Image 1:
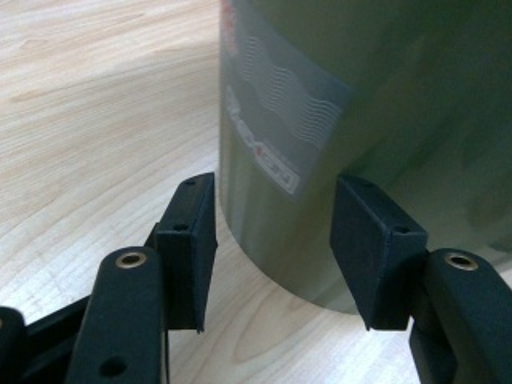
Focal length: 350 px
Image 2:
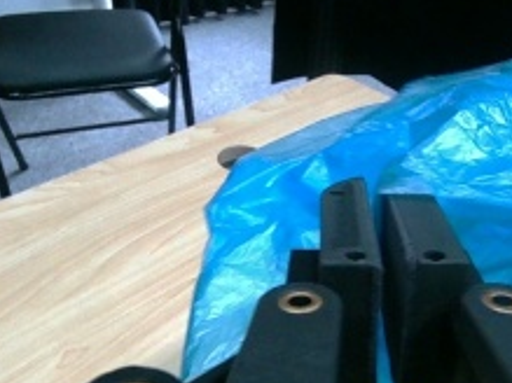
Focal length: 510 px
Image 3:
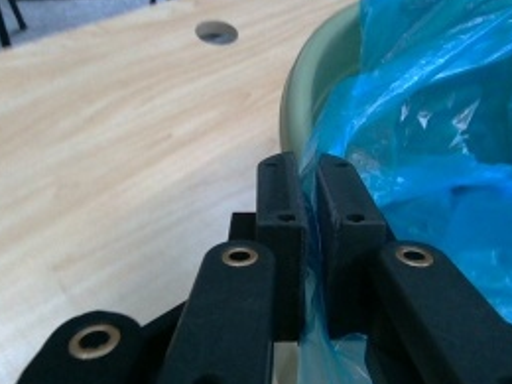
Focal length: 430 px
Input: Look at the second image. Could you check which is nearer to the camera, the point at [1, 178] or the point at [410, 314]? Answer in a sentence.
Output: Of the point at [410, 314] and the point at [1, 178], the one nearer the lens is the point at [410, 314].
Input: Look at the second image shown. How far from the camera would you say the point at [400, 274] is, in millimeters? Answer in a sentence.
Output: The range from the camera to the point at [400, 274] is 80 millimeters.
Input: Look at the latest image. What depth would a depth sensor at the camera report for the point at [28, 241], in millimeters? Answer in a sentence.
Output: Looking through the camera, the point at [28, 241] is about 308 millimeters away.
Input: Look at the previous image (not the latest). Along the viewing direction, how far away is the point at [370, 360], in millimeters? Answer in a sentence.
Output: Relative to the camera, the point at [370, 360] sits at a depth of 78 millimeters.
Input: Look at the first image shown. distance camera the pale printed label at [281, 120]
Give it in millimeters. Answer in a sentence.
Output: The camera's distance to the pale printed label at [281, 120] comes out to 121 millimeters.
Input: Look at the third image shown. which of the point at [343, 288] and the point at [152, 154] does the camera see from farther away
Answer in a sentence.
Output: For the point at [343, 288] versus the point at [152, 154], the deeper object is the point at [152, 154].
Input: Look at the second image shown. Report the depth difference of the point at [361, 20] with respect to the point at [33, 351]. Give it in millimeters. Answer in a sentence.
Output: The point at [361, 20] is more remote from the camera than the point at [33, 351] by 1157 millimeters.
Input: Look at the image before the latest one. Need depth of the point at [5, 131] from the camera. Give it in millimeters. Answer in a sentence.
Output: The range from the camera to the point at [5, 131] is 1378 millimeters.
